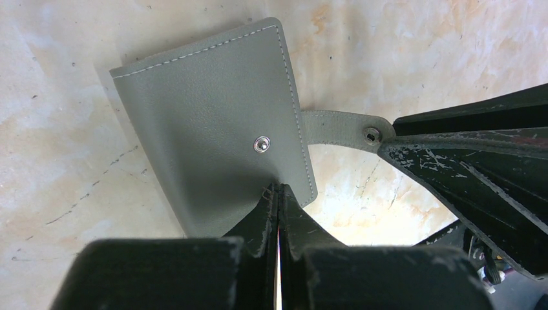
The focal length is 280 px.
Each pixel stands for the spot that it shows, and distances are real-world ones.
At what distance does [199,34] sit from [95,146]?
6.7 centimetres

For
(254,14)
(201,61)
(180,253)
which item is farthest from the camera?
(254,14)

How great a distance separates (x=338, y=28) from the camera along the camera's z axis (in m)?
0.158

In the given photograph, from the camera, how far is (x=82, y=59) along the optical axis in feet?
0.352

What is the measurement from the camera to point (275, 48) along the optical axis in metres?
0.122

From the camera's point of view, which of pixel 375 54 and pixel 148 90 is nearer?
pixel 148 90

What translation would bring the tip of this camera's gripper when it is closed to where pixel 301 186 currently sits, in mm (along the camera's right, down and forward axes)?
(13, -1, 8)

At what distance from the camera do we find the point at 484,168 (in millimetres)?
107

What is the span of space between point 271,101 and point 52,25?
8.7 centimetres

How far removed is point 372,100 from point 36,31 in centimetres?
17.4

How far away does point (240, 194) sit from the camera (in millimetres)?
139

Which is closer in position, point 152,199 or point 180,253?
point 180,253

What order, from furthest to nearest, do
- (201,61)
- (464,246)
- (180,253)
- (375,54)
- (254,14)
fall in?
(464,246)
(375,54)
(254,14)
(201,61)
(180,253)

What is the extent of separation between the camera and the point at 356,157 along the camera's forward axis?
0.197 metres

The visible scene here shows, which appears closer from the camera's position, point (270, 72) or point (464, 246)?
point (270, 72)

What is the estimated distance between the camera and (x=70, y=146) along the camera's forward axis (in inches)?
4.49

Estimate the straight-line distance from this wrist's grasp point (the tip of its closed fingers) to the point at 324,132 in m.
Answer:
0.041

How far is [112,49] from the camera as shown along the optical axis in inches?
4.37

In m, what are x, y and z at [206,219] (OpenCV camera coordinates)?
(-0.035, 0.032, 0.136)

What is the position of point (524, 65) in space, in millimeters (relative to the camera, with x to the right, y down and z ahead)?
(241, -88, 270)

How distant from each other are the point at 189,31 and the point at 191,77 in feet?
0.087

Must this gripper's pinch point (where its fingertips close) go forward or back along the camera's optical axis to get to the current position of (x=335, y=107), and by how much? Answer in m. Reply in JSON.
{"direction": "forward", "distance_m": 0.025}

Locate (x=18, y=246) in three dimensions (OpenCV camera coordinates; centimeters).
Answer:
(-10.9, 3.8, 11.6)

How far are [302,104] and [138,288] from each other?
142mm

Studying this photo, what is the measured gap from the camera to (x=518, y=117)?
108mm

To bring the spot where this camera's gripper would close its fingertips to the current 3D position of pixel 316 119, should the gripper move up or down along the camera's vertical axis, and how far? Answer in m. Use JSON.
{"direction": "up", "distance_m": 0.038}

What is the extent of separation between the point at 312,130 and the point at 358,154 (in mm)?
59
